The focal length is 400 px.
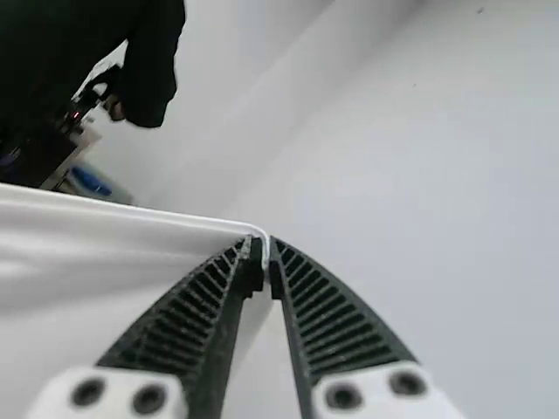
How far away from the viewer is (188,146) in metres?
1.56

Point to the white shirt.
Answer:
(88, 263)

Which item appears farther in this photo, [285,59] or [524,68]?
[285,59]

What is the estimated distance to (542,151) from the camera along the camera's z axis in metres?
0.70

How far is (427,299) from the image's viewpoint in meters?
0.65

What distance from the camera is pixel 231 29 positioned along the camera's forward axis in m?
1.47

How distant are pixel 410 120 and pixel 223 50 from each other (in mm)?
829

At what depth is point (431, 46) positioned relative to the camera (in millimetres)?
1135

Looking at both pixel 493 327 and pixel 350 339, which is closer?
pixel 350 339

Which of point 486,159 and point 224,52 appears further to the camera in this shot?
point 224,52

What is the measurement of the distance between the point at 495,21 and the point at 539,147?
50.6cm

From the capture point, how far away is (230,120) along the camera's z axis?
158.5cm

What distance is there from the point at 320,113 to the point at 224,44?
0.51 m

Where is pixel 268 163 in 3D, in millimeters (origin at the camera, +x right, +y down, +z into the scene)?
(-20, -127, 1246)

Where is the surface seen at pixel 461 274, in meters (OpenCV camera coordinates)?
(0.302, 0.114, 0.645)

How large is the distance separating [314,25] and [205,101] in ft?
1.68

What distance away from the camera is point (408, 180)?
850 mm

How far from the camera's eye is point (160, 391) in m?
0.07
